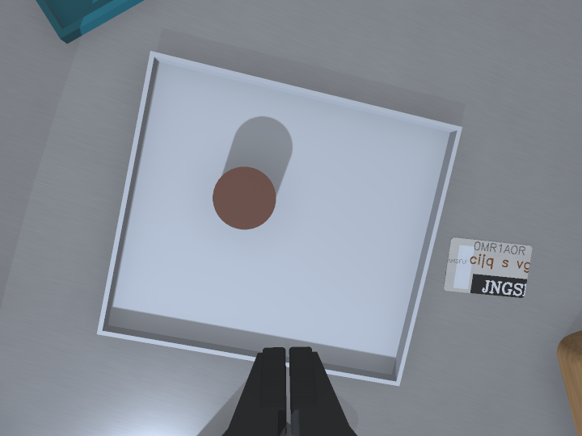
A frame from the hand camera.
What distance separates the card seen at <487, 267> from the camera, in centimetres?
40.7 centimetres
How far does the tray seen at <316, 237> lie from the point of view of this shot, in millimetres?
388 millimetres
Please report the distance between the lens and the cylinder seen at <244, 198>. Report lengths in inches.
13.6 inches
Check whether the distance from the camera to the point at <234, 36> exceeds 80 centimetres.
nope
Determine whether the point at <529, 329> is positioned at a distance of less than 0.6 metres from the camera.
yep
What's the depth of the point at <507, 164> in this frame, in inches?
15.8 inches
